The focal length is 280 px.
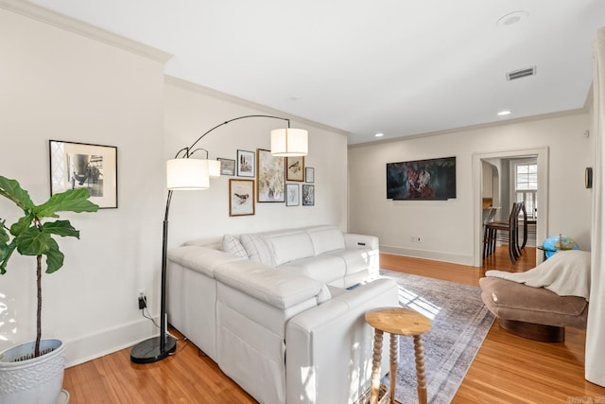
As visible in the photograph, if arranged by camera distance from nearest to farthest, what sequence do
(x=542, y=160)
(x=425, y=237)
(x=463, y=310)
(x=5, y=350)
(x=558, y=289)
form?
(x=5, y=350) → (x=558, y=289) → (x=463, y=310) → (x=542, y=160) → (x=425, y=237)

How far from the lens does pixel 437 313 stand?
3154 millimetres

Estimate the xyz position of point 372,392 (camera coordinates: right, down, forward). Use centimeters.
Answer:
(39, 106, 156)

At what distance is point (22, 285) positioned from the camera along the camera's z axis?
199 centimetres

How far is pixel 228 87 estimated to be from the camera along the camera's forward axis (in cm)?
334

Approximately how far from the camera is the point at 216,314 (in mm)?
2061

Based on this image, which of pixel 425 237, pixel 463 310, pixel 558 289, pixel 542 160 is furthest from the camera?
pixel 425 237

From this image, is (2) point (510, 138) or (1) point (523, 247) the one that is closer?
(2) point (510, 138)

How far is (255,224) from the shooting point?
3969 millimetres

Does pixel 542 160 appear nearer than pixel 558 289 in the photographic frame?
No

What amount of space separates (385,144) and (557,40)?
162 inches

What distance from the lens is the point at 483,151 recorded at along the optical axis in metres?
5.14

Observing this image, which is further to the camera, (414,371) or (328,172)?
(328,172)

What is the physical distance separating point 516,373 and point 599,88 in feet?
7.01

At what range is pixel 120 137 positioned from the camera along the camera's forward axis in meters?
2.43

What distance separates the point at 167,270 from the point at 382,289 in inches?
81.0

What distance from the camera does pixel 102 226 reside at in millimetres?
2320

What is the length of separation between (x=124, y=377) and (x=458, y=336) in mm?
2850

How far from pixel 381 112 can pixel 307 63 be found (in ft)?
6.37

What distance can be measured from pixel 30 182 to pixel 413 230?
5.98 m

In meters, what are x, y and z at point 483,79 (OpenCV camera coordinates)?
(2.03, -1.37, 3.15)

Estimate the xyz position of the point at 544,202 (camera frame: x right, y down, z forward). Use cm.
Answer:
(394, 0, 455)

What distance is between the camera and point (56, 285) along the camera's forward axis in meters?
2.11
